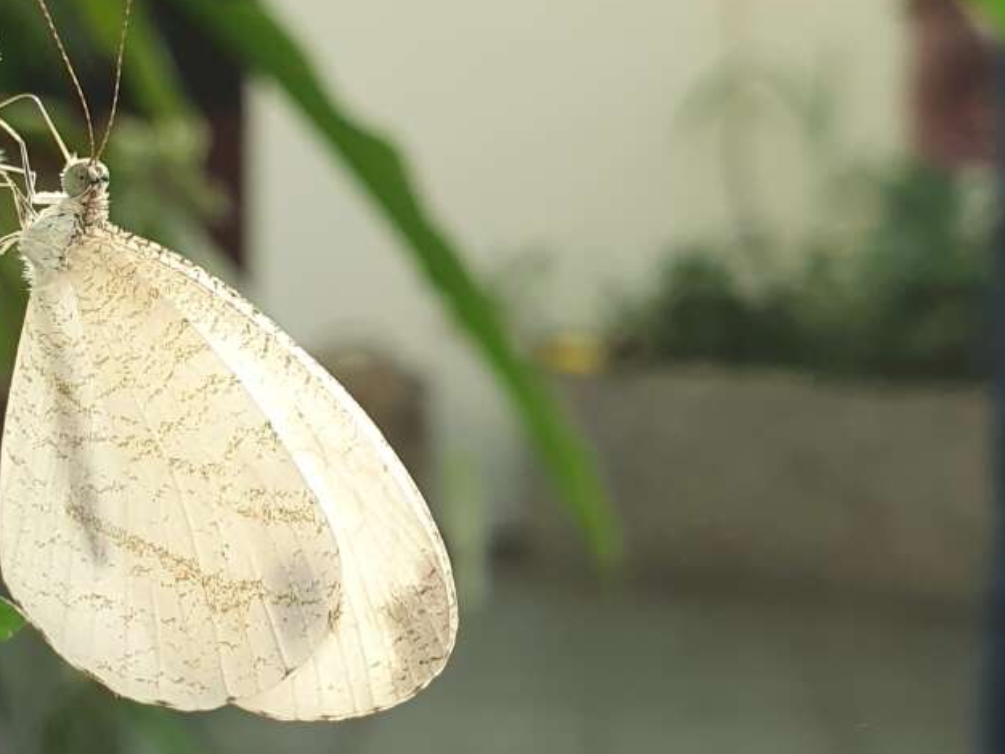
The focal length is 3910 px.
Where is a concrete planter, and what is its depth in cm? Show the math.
Position in the image: (790, 482)
Edge pixels: (543, 498), (991, 507)
Apparent size = √((991 − 543)² + (507 − 498)²) = 448 px
Real size ≈ 33.0 cm
Distance = focal length × real size / apparent size = 3910 × 33.0 / 448 = 288.0 cm
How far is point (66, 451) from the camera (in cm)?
58.9
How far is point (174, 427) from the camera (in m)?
0.596
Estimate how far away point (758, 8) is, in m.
3.212
